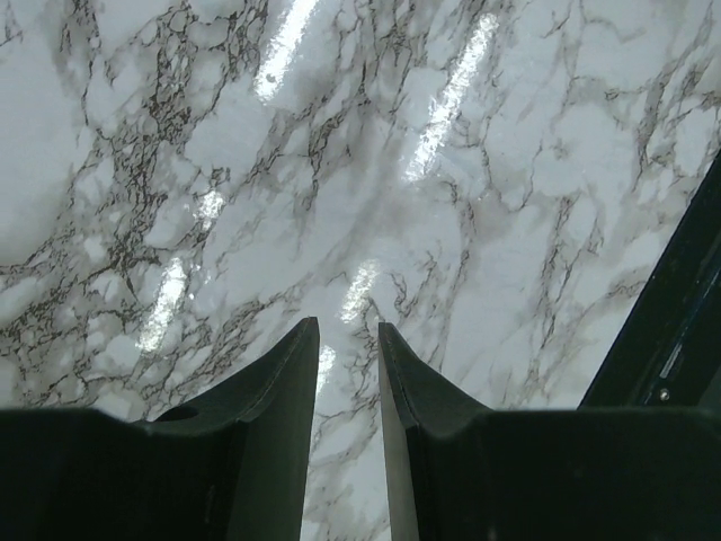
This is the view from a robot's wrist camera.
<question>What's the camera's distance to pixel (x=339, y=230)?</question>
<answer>308mm</answer>
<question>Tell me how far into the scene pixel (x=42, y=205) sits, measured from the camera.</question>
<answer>259mm</answer>
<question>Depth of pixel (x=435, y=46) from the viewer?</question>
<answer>301mm</answer>
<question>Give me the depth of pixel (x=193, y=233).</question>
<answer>284mm</answer>
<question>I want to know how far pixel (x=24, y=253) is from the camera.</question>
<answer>262mm</answer>
